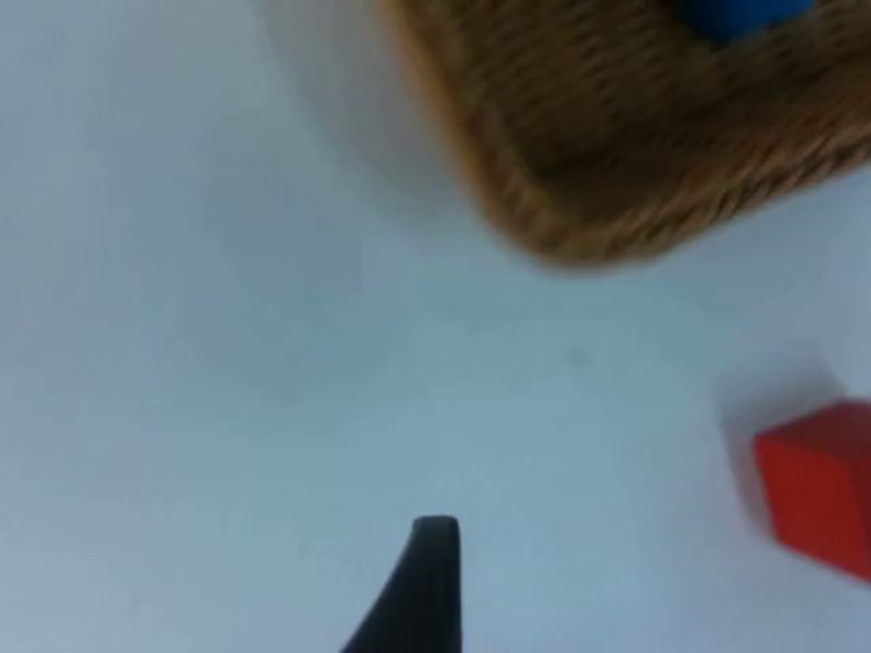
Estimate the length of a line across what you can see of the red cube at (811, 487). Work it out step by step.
Real size ≈ 5.4 cm
Edges: (811, 412), (811, 558)
Apparent size = 558 − 412 = 146 px
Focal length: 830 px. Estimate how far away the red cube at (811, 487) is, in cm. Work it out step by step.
Depth = focal length × real size / apparent size = 830 × 5.4 / 146 = 30.7 cm
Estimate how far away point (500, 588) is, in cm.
28.7
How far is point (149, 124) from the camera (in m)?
0.250
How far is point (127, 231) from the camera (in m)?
0.249
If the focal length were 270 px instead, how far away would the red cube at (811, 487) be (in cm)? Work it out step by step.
Depth = focal length × real size / apparent size = 270 × 5.4 / 146 = 10.0 cm
